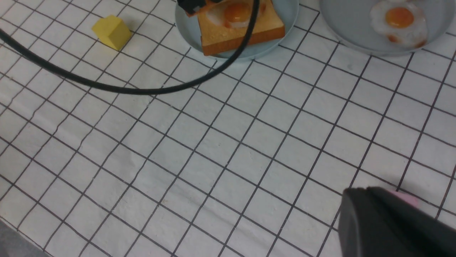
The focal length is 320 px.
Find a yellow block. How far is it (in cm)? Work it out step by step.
Location: (111, 30)
Endpoints: (101, 42), (123, 21)
Apparent span = √((123 − 101)² + (42 − 21)²) = 30 px
Real span ≈ 4.8 cm
Depth = focal length × real span / apparent span = 320 × 4.8 / 30 = 51.2 cm
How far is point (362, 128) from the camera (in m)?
0.418
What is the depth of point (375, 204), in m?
0.096
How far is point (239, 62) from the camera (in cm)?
47.8
